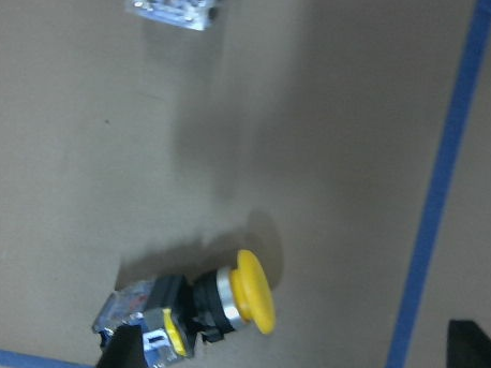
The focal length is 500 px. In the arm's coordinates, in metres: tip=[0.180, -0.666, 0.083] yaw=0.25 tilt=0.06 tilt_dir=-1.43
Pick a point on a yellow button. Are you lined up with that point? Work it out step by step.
Yellow button: at (194, 310)
Spot straight below the gripper: (279, 237)
Offset right in the picture ~ -0.040 m
Offset up in the picture ~ -0.024 m
Picture right, in the arm's axes = (cos(yaw), sin(yaw)) = (cos(0.25), sin(0.25)) = (0.969, 0.247)
Picture up, in the arm's axes = (-sin(yaw), cos(yaw)) = (-0.247, 0.969)
Move = offset right * picture right + offset up * picture up = -0.040 * (0.969, 0.247) + (-0.024) * (-0.247, 0.969) = (-0.033, -0.033) m
Goal = tip + move = (0.180, -0.666) + (-0.033, -0.033) = (0.147, -0.699) m
Distance to move = sqrt((-0.033)**2 + (-0.033)**2) = 0.047 m
Lined up (within 0.02 m)? 0.047 >= 0.02, so no
